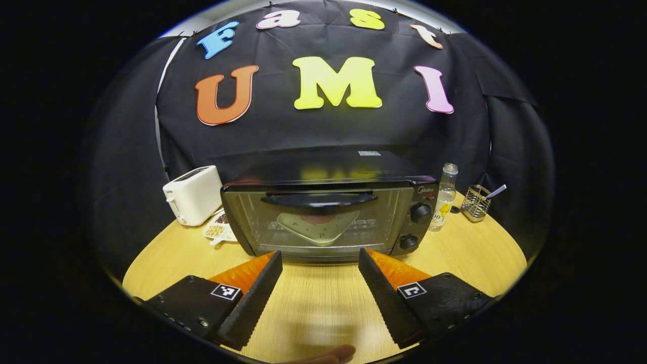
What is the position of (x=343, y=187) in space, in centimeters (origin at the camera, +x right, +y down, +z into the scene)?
(2.6, 0.3, 18.5)

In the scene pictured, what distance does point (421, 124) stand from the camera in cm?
51.0

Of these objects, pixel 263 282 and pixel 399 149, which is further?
pixel 399 149

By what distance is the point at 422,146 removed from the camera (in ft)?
1.793

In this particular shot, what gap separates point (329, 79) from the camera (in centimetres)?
47.2

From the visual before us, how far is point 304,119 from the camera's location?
523 mm

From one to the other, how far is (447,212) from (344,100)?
507 millimetres

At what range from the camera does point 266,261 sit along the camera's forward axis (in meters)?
0.120

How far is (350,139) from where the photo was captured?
1.793 feet

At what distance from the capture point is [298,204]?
18.0 centimetres

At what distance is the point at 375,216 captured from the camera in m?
0.207

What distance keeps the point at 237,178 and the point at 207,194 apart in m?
0.305

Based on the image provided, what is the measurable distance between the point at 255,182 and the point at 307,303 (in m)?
0.224

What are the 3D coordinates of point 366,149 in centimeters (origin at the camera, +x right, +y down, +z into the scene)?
(16.4, -14.8, 55.7)

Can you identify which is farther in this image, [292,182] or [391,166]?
[391,166]

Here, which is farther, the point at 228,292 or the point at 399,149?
the point at 399,149

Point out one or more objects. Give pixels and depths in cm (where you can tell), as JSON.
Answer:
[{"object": "black electric oven", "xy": [404, 172], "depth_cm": 20.6}, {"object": "wire holder", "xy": [477, 202]}, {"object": "white toaster", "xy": [192, 194], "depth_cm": 34.8}, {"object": "clear bottle", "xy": [444, 197]}, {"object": "door handle", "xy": [318, 199], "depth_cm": 18.2}, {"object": "pale plate", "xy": [318, 229]}]

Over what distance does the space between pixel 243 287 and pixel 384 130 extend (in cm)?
61.6
